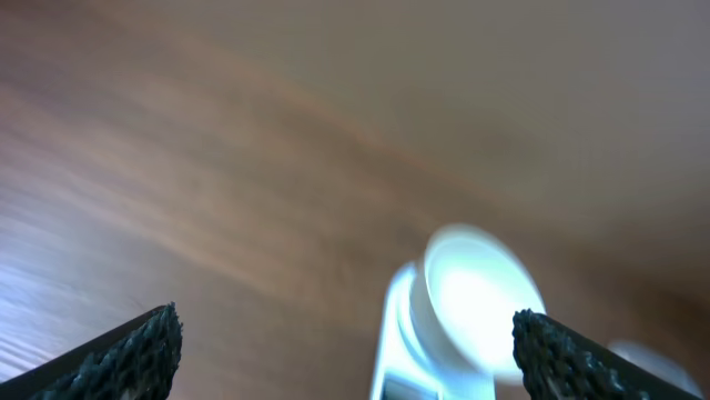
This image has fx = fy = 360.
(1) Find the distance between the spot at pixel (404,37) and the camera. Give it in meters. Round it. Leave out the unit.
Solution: 0.55
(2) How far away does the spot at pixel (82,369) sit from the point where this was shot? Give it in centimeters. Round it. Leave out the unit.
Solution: 6
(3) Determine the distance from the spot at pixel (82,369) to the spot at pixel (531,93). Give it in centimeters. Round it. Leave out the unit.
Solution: 63
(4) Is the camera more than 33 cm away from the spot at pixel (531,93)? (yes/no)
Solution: yes
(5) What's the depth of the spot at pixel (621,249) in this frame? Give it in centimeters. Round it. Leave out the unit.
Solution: 76
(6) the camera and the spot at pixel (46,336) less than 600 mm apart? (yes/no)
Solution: yes
